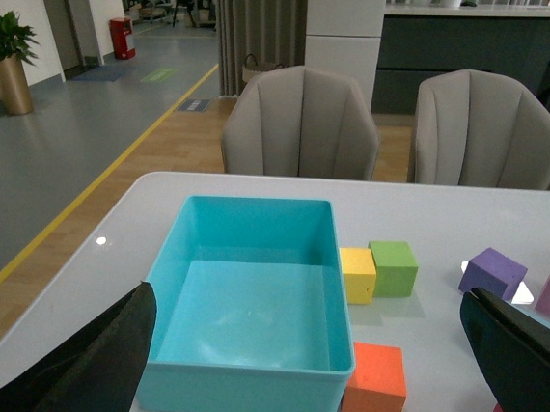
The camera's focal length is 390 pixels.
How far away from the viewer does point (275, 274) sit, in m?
0.625

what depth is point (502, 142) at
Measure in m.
1.063

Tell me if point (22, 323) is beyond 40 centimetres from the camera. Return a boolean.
true

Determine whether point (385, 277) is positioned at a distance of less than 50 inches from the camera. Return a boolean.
true

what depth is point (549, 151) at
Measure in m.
1.026

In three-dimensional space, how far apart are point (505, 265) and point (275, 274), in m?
0.341

